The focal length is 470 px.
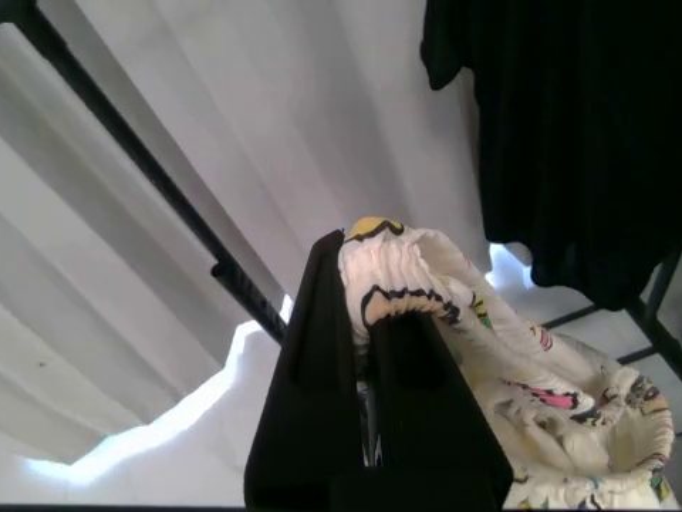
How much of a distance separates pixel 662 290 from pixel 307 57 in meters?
0.885

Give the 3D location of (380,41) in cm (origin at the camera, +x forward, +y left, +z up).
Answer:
(89.0, -7.3, 40.9)

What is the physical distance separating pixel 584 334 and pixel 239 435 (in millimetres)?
899

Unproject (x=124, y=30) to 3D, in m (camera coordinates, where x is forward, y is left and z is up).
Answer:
(0.783, 0.380, 0.396)

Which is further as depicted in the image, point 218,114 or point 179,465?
point 179,465

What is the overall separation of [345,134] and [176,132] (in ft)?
1.179

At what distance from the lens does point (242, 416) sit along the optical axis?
1247 mm

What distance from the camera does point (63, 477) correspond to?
127.9 centimetres

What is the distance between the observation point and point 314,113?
975 millimetres

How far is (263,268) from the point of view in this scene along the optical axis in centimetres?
126.2

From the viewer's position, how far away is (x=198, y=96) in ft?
2.966

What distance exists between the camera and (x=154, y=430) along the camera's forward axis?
128.7 cm

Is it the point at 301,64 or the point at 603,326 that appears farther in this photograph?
the point at 603,326

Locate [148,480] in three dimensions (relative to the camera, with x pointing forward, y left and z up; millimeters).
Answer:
(1209, 521, -606)

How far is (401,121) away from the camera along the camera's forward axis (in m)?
1.006

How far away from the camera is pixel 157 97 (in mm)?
887

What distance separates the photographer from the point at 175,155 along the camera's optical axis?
0.991 meters

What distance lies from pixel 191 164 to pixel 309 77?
32.6 cm

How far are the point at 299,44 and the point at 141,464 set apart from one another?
3.766 feet

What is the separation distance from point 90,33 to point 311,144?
0.458 meters
